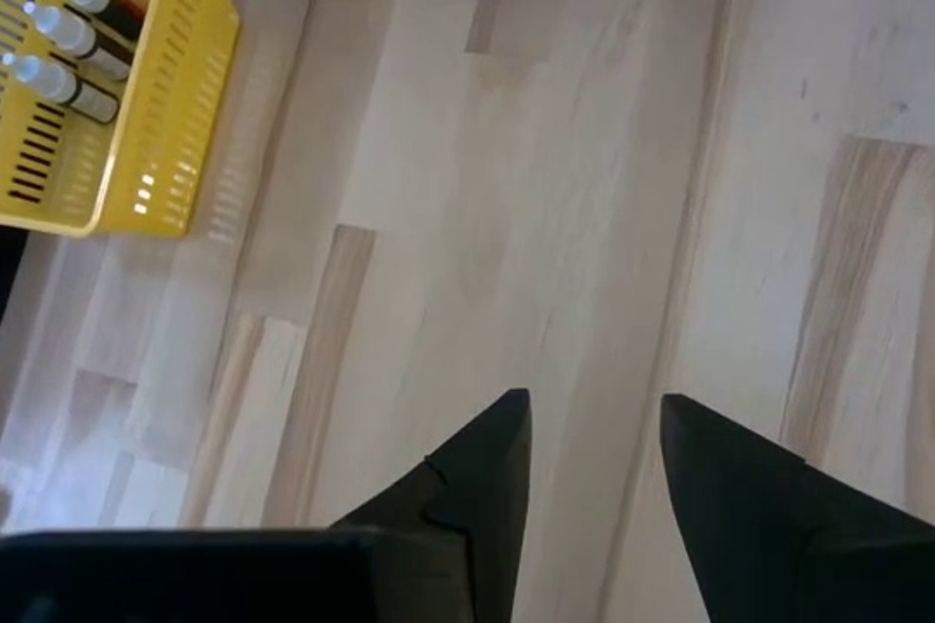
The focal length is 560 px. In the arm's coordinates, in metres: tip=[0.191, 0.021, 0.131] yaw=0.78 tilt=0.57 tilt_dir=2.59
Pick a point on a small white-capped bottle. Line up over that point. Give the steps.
Small white-capped bottle: pixel (49, 78)
Where the gripper would land: (618, 425)
Gap right in the image ≈ -0.271 m
Gap up in the image ≈ 0.168 m
Image right, in the arm's axes = (cos(yaw), sin(yaw)) = (cos(0.78), sin(0.78)) = (0.711, 0.703)
Image up, in the arm's axes = (-sin(yaw), cos(yaw)) = (-0.703, 0.711)
Move = gap right × image right + gap up × image up = -0.271 × (0.711, 0.703) + 0.168 × (-0.703, 0.711) = (-0.311, -0.071) m
Target = tip + move = (0.191, 0.021) + (-0.311, -0.071) = (-0.120, -0.050) m
Length of the move = √((-0.311)² + (-0.071)²) = 0.319 m
Lined up already (within 0.02 m)? 0.319 ≥ 0.02, so no
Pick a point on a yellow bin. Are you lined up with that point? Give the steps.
Yellow bin: pixel (87, 179)
Where the gripper would land: (618, 425)
Gap right in the image ≈ -0.282 m
Gap up in the image ≈ 0.133 m
Image right, in the arm's axes = (cos(yaw), sin(yaw)) = (cos(0.78), sin(0.78)) = (0.711, 0.703)
Image up, in the arm's axes = (-sin(yaw), cos(yaw)) = (-0.703, 0.711)
Move = gap right × image right + gap up × image up = -0.282 × (0.711, 0.703) + 0.133 × (-0.703, 0.711) = (-0.294, -0.104) m
Target = tip + move = (0.191, 0.021) + (-0.294, -0.104) = (-0.103, -0.083) m
Length of the move = √((-0.294)² + (-0.104)²) = 0.312 m
Lined up (within 0.02 m)? 0.312 ≥ 0.02, so no
